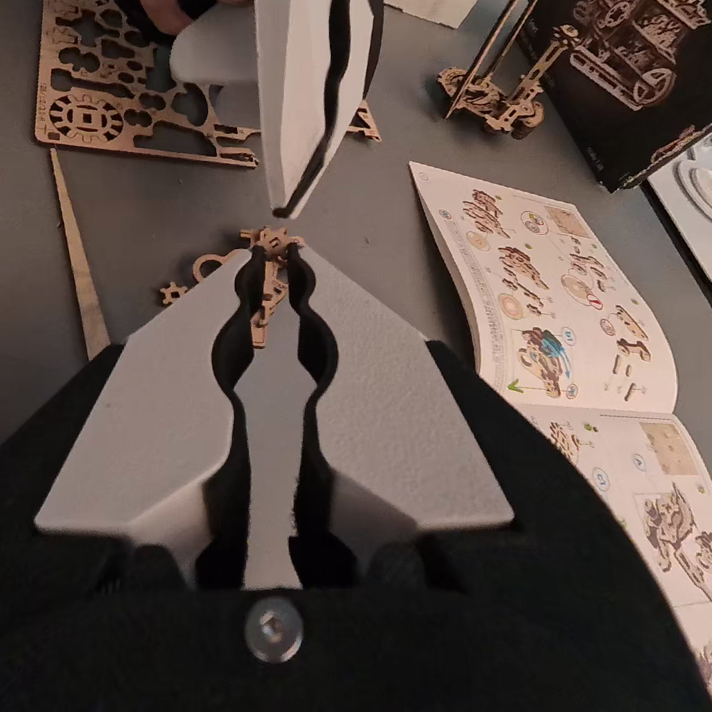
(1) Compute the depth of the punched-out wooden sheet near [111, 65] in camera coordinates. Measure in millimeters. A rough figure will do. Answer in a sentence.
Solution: Looking through the camera, the punched-out wooden sheet near [111, 65] is about 205 millimeters away.
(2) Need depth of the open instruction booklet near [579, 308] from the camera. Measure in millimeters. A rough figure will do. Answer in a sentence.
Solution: Measured from the camera, the open instruction booklet near [579, 308] is 284 millimeters away.
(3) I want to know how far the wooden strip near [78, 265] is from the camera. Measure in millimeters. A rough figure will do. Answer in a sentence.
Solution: The z-distance from the camera to the wooden strip near [78, 265] is 164 millimeters.
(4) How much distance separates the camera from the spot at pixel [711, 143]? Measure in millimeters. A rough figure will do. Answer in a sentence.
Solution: The spot at pixel [711, 143] appears at a camera distance of 499 millimeters.
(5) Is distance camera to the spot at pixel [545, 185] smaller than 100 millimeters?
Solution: No.
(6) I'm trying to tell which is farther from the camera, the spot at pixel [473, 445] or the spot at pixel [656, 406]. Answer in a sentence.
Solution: For the spot at pixel [473, 445] versus the spot at pixel [656, 406], the deeper object is the spot at pixel [656, 406].
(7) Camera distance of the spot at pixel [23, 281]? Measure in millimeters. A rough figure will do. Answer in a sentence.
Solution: The spot at pixel [23, 281] appears at a camera distance of 155 millimeters.
